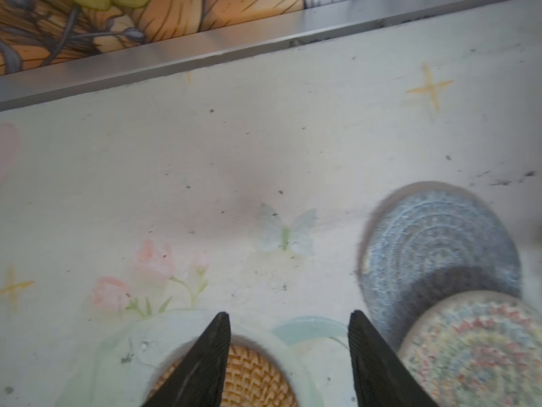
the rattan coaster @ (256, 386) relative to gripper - 0.020 meters to the left, then 0.078 meters down, then 0.018 meters forward
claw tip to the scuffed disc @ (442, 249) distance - 0.120 meters
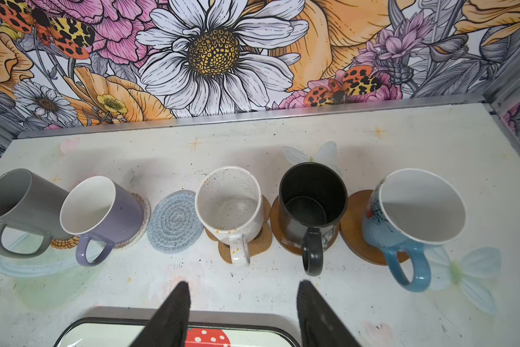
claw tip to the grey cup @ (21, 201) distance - 0.376 meters
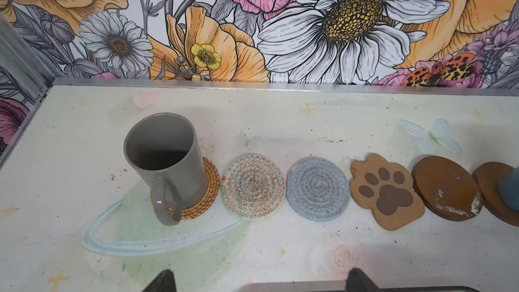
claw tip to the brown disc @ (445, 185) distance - 0.420 meters
